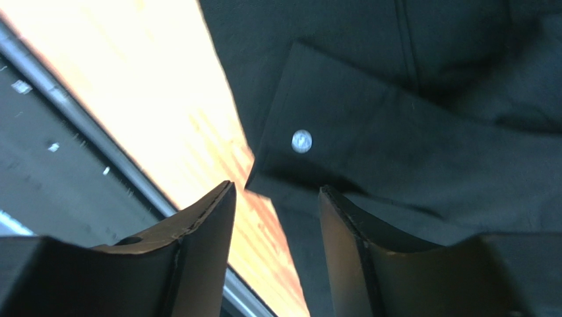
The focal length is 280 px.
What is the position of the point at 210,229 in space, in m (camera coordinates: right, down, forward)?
(-0.024, 0.025, 0.099)

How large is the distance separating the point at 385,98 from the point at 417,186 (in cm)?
5.8

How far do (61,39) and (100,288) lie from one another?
173 millimetres

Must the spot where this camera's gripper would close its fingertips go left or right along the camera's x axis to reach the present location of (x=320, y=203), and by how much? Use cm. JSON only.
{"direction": "right", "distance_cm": 2.3}

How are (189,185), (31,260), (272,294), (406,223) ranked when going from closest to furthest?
(31,260) → (406,223) → (189,185) → (272,294)

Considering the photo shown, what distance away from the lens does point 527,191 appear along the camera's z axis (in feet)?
0.55

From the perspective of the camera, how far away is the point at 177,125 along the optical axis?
188mm

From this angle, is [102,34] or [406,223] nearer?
[102,34]

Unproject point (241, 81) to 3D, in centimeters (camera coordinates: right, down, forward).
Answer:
(-2.1, -4.3, 16.3)

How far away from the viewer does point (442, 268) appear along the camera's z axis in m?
0.04

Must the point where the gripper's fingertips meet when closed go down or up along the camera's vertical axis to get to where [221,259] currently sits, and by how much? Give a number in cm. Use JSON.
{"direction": "down", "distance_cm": 2.5}

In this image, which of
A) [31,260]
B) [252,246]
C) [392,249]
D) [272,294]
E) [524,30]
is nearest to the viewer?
[31,260]

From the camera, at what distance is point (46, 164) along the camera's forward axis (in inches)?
8.27

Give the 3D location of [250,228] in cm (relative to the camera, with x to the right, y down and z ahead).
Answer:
(-2.3, 6.1, 24.2)

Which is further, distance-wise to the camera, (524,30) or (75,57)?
(75,57)

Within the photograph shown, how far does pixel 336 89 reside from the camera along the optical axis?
6.13 inches

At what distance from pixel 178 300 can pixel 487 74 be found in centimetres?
17.0

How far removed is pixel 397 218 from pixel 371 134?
0.210ft

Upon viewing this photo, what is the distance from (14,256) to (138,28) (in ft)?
0.50

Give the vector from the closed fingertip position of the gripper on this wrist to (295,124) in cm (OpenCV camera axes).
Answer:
(1.1, -3.6, 1.9)

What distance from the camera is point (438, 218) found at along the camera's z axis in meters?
0.19

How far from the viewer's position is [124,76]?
17.1 cm

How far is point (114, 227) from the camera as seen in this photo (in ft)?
0.81

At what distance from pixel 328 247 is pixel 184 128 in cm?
12.2

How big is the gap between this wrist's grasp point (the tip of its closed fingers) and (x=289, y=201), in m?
0.05

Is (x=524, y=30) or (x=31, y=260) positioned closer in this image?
(x=31, y=260)

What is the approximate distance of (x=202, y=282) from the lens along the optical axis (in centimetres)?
9.1
